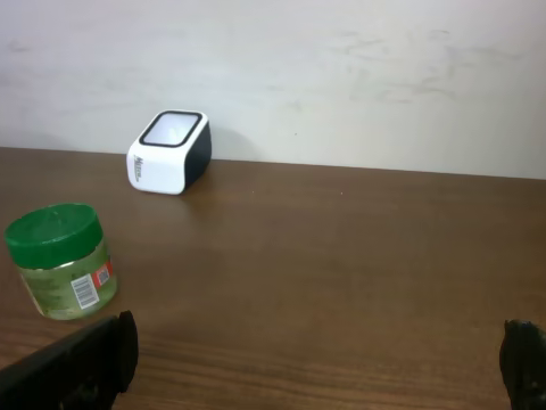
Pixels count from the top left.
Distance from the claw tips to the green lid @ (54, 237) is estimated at twenty-eight centimetres.
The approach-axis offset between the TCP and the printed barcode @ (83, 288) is eighteen centimetres.
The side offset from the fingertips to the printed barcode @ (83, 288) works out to nineteen centimetres left.
